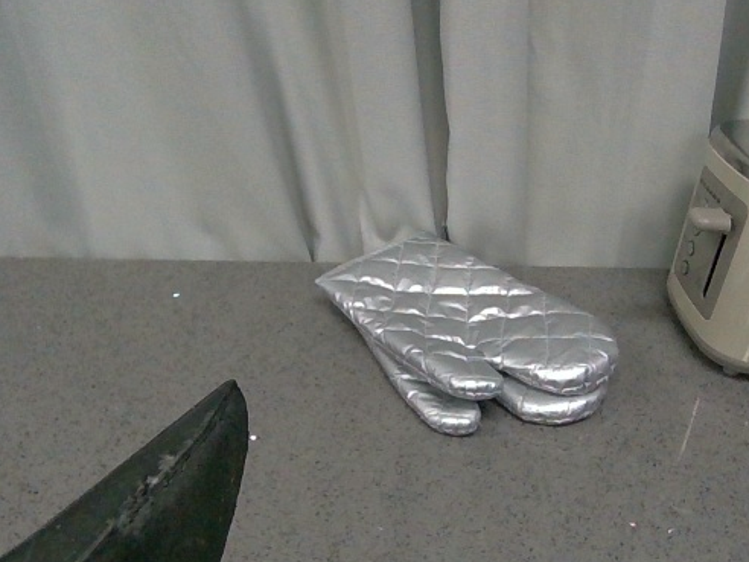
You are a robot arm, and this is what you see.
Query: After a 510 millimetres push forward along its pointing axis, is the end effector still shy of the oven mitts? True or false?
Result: false
